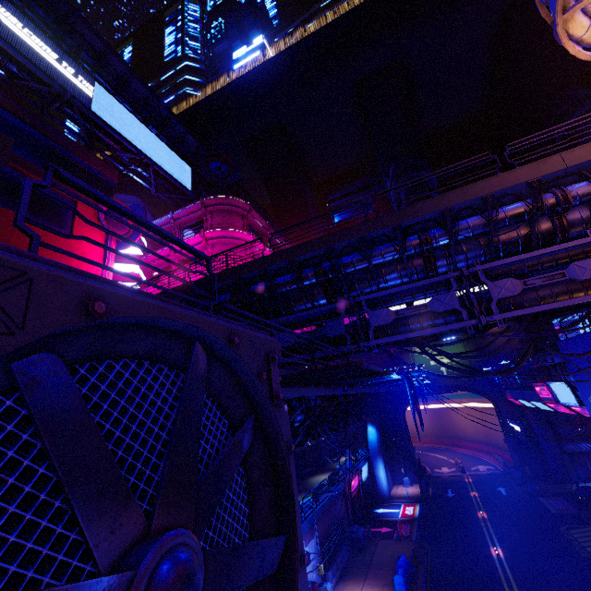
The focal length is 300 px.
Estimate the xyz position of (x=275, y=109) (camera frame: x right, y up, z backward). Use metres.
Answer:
(-4.02, 37.72, -59.91)

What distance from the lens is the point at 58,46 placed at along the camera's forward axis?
87.8 ft

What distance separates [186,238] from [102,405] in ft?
117

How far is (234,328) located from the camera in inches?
133

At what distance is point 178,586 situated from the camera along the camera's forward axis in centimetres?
190

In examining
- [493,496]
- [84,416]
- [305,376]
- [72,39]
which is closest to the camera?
[84,416]

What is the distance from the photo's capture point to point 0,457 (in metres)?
1.71

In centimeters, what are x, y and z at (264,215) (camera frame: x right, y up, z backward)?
(-588, 1517, -5612)

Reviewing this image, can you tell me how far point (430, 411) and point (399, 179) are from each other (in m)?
51.6

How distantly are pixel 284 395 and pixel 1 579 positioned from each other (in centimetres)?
588

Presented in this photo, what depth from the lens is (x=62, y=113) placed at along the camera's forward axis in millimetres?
27047

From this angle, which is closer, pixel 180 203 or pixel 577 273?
pixel 577 273

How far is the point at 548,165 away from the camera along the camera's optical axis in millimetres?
10797

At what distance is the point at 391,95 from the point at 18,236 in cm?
6169

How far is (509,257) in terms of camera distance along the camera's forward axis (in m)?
13.0

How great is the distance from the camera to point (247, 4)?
77.5 metres

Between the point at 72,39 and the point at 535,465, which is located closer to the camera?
the point at 72,39

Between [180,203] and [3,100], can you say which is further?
[180,203]

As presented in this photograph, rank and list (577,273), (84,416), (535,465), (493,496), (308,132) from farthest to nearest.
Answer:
(308,132), (535,465), (493,496), (577,273), (84,416)

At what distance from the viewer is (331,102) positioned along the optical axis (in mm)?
59594

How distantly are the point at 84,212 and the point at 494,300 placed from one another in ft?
101

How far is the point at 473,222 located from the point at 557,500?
3438cm

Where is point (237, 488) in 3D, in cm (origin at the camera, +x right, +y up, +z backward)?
(-68, -227, -347)
